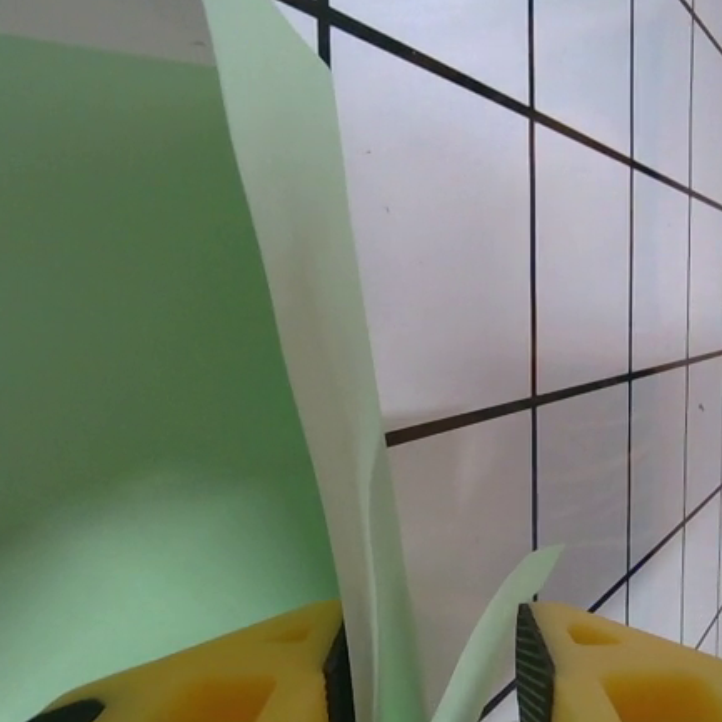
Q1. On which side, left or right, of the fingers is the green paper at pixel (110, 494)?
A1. left

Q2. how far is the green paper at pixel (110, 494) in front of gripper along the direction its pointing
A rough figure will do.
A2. 24 mm

